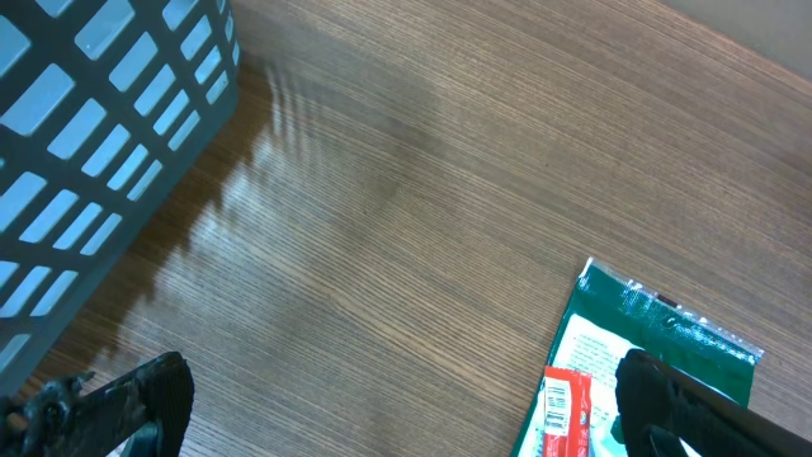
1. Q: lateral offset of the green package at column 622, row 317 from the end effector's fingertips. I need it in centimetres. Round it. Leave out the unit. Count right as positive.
+15
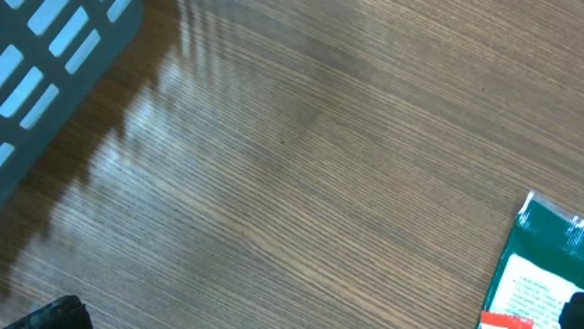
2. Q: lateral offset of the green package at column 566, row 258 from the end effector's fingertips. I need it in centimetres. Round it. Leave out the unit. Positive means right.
+15
